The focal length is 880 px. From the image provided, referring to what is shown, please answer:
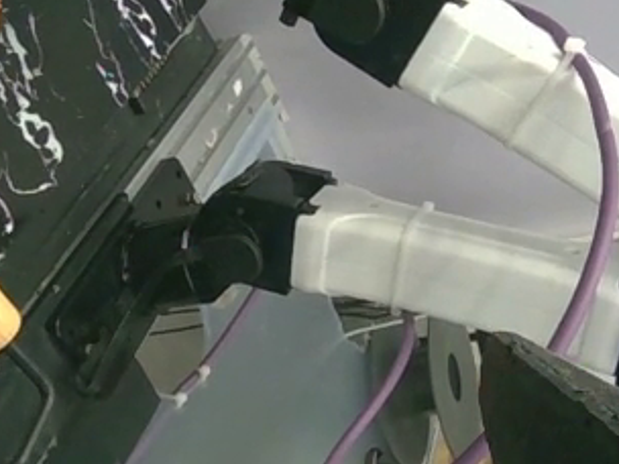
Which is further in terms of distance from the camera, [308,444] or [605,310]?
[308,444]

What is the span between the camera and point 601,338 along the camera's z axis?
0.472 m

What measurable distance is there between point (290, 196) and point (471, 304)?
0.124 metres

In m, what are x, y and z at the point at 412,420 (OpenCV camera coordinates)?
(0.115, 0.214, 1.015)

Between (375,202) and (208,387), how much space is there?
0.238 metres

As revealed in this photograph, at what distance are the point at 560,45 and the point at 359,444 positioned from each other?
1.860 feet

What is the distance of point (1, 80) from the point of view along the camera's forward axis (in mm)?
533

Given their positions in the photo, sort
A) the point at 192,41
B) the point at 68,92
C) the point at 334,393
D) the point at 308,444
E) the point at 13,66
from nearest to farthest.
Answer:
the point at 13,66, the point at 68,92, the point at 192,41, the point at 308,444, the point at 334,393

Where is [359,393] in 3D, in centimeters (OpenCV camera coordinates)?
(5.1, 17.2, 94.4)

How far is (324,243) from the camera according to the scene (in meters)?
0.527

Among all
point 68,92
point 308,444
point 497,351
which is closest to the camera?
point 497,351

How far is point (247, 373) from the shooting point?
0.747 metres

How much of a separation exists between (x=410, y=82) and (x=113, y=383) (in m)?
0.283

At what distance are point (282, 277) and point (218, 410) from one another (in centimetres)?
20.3

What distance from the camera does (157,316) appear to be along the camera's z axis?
63.3cm

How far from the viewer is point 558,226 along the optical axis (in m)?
0.867

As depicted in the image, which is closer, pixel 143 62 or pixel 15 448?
pixel 15 448

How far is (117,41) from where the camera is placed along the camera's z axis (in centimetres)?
65.0

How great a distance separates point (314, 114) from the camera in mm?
857

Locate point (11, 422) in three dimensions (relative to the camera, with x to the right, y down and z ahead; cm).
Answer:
(-17.6, 11.2, 50.4)

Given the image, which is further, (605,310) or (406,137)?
(406,137)

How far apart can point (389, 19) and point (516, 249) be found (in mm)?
147

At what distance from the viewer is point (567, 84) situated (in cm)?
44.3
